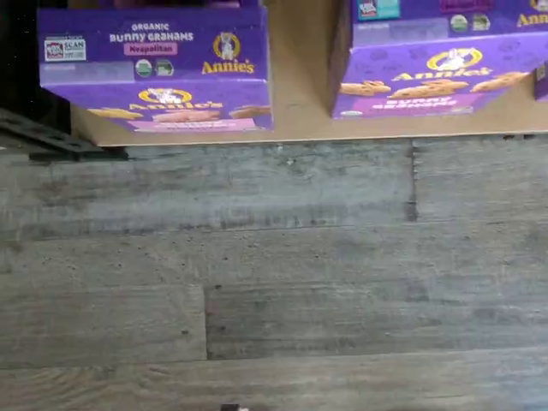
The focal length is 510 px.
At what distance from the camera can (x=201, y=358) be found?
574 millimetres

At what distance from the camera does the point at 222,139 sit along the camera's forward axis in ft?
1.676

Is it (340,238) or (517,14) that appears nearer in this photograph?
(517,14)

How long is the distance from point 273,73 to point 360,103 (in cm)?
11.0

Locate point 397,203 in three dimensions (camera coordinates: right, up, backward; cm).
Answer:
(12.9, 1.3, -57.4)

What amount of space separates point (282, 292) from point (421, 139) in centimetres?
23.0

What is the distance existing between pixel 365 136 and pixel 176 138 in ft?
0.611

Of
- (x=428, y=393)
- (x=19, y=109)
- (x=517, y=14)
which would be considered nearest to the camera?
(x=517, y=14)

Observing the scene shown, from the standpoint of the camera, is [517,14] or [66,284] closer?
[517,14]

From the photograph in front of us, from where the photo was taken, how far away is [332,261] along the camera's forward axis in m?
0.573

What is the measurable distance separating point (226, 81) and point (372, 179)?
298 mm

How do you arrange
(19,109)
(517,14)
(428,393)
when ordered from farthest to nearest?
(428,393) → (19,109) → (517,14)

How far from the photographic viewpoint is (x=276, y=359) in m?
0.571

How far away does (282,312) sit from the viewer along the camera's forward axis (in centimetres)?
57.2

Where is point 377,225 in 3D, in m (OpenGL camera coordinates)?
(0.106, -0.012, -0.573)

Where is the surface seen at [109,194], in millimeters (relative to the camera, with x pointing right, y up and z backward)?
(-194, 23, -584)

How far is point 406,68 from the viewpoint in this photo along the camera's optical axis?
0.348m

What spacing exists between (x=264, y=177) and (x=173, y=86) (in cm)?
26.7

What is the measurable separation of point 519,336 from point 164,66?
18.47 inches

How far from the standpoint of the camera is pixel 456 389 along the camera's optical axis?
1.847 ft

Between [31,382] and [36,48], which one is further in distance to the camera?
[31,382]

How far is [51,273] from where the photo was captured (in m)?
0.582

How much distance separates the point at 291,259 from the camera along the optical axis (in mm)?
574
